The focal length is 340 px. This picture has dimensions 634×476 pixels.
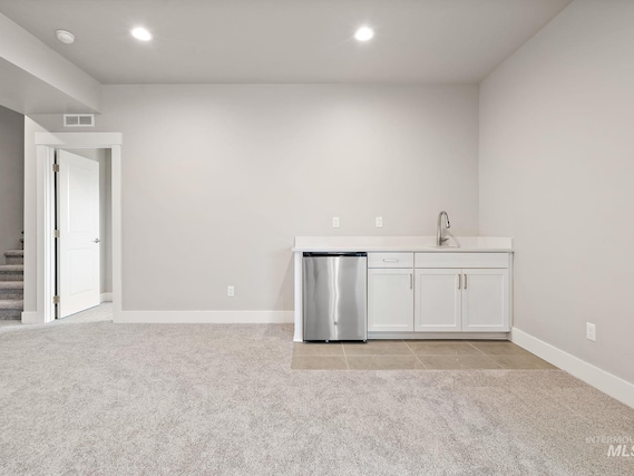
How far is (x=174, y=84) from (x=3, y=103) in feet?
5.32

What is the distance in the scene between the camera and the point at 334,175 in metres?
3.77

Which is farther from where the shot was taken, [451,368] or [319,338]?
[319,338]

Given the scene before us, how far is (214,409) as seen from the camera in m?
1.91

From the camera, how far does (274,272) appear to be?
3783mm

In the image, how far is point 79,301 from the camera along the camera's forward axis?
13.7 ft

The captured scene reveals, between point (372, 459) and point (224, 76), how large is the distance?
140 inches

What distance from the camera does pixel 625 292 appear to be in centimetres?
207

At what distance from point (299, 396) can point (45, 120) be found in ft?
13.2

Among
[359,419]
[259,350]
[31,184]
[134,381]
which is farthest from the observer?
[31,184]

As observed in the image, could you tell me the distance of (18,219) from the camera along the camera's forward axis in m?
4.83

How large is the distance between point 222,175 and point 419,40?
7.59ft

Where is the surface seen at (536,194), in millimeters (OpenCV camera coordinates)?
(1803, -358, 2847)

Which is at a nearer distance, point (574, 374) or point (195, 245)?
point (574, 374)

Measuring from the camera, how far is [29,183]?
147 inches

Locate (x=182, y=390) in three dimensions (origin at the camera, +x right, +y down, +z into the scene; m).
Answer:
(-0.85, 0.96, 2.14)

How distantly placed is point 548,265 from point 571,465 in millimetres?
1615

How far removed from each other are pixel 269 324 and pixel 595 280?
2824 mm

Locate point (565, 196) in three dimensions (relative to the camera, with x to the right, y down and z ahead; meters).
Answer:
(1.81, -0.30, 2.53)

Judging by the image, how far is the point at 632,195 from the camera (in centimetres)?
202

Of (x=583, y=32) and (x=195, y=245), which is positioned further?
(x=195, y=245)

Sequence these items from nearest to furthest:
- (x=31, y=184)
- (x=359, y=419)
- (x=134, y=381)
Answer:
(x=359, y=419) → (x=134, y=381) → (x=31, y=184)

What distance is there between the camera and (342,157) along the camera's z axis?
3773 mm
